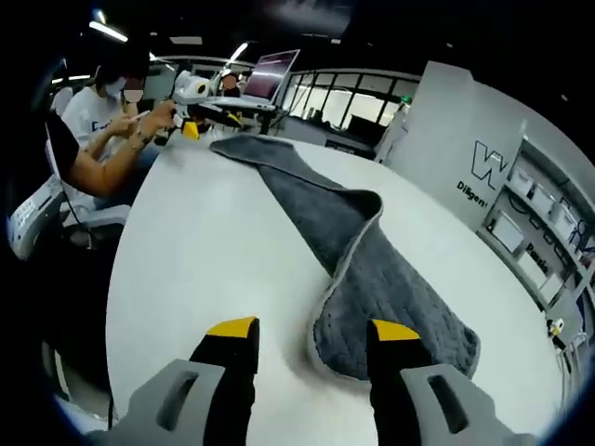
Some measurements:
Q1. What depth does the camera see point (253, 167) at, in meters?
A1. About 0.401m.

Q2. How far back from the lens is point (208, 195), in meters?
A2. 0.259m.

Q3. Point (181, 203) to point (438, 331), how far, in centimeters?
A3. roughly 36.0cm

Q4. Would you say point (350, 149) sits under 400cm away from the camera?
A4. Yes

